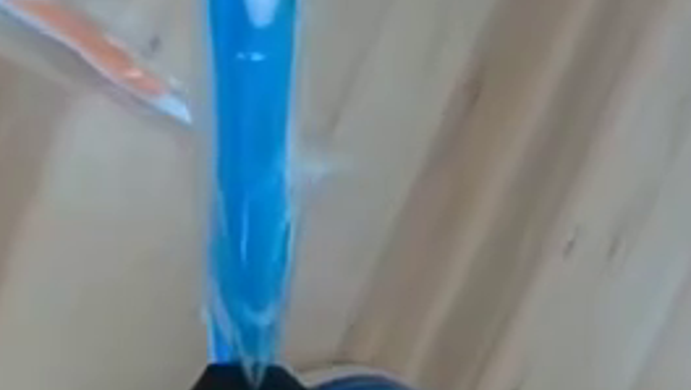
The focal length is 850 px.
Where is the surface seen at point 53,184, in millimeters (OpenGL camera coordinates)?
(-93, 4, -261)

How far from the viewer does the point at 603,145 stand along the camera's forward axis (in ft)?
1.313

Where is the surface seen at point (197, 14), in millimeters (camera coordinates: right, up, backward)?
(-49, 59, -277)

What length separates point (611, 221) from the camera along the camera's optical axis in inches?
16.22

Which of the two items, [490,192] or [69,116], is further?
[490,192]

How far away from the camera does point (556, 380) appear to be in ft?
1.358

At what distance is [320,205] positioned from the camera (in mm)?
321

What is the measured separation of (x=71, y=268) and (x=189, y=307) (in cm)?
4.7

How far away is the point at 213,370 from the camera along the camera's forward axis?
3.96 inches

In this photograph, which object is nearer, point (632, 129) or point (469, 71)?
point (469, 71)

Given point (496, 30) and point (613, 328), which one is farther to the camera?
point (613, 328)

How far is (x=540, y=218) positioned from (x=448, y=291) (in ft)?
0.177

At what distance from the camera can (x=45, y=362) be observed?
269 millimetres

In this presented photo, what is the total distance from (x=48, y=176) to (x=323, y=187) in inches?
4.12

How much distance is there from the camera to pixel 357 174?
12.93 inches

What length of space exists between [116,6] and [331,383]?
0.154m

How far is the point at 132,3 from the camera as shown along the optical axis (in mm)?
267
